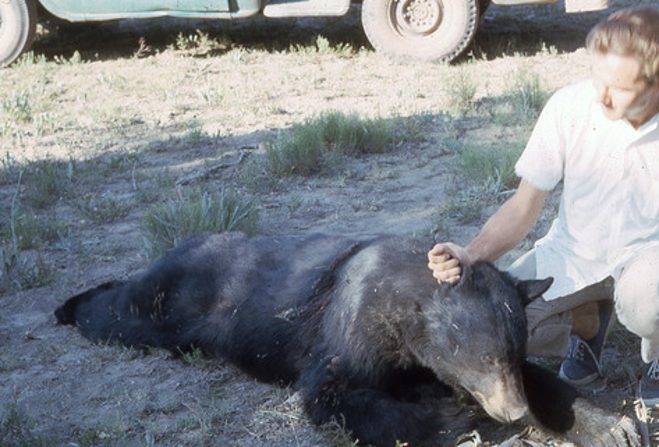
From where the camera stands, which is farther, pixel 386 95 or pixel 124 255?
pixel 386 95

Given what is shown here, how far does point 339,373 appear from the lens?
12.4 feet

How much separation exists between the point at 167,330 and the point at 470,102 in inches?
168

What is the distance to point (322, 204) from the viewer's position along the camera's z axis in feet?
20.9

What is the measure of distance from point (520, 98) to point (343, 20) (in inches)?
176

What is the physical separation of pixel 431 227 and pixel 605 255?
200 centimetres

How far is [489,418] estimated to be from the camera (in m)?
3.83

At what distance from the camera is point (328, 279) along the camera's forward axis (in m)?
4.15

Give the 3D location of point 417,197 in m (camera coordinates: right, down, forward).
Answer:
(0.57, -0.17, 6.28)

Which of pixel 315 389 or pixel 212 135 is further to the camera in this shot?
pixel 212 135

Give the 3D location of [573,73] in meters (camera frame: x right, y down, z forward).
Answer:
(2.29, -1.41, 8.99)

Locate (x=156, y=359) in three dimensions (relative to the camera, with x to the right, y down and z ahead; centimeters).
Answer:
(-80, 64, 464)

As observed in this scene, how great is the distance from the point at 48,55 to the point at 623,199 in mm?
8692

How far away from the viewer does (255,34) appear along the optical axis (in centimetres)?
1143

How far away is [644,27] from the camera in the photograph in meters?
3.22

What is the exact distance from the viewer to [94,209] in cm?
646

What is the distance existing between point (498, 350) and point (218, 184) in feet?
12.2

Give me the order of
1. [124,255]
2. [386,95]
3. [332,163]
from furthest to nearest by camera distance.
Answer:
[386,95] → [332,163] → [124,255]

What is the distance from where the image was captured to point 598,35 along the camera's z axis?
3328mm

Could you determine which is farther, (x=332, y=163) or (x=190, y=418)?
(x=332, y=163)

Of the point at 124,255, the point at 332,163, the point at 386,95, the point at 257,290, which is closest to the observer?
the point at 257,290

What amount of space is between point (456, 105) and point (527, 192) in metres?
4.51

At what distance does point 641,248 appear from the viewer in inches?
145
